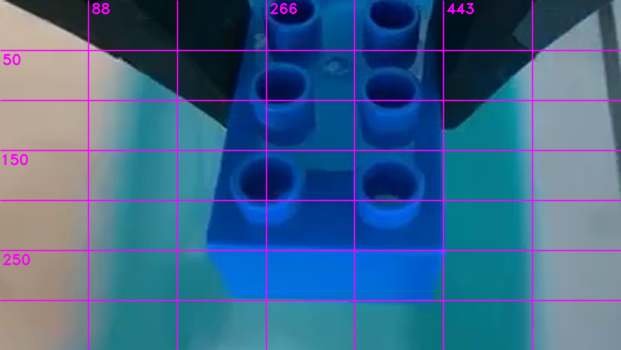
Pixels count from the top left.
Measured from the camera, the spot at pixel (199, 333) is 229 mm away.
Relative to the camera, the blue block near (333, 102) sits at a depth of 88 mm.
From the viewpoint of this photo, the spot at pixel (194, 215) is 245 mm away.
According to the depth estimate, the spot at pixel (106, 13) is 65 mm from the camera.
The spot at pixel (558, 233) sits 1314 mm from the camera.
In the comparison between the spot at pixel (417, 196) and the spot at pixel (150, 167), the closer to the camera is the spot at pixel (417, 196).
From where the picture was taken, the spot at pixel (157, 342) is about 224 mm away.
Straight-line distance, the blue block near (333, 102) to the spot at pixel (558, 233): 1372 mm.
